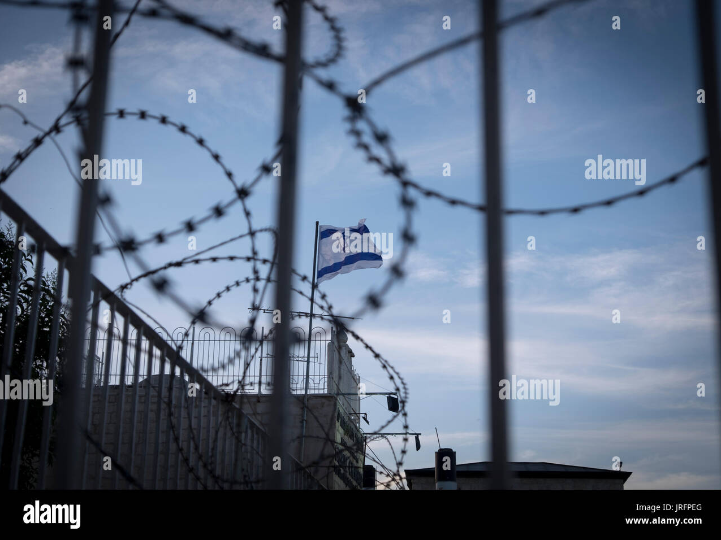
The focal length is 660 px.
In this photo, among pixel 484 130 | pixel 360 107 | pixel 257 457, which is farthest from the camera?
pixel 257 457

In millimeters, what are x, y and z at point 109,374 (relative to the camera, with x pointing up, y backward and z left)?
(-466, -2941, 1114)

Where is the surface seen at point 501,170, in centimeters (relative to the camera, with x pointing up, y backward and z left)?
(27, -177, -38)

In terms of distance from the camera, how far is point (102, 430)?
2.93 metres

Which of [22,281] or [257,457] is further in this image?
[257,457]

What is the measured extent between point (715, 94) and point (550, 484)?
331 inches

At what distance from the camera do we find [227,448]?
488cm

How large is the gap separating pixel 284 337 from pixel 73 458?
714 millimetres

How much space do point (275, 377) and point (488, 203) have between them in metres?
0.75

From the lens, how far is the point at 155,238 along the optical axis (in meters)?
2.46

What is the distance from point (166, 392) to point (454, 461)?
8.00 ft

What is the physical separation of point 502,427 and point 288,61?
1.23 m

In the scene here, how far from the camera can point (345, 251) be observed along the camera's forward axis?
9040mm

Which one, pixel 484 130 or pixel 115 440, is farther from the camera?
pixel 115 440

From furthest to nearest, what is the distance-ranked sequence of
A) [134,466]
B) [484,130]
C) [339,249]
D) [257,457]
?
1. [339,249]
2. [134,466]
3. [257,457]
4. [484,130]

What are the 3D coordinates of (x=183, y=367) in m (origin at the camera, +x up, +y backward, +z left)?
(-0.53, -3.59, 0.96)

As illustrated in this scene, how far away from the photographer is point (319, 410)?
26.6 ft

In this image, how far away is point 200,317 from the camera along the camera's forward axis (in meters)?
2.78

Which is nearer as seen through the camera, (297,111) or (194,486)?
(297,111)

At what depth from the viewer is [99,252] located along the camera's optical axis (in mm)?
2315

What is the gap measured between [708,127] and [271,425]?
5.24 ft
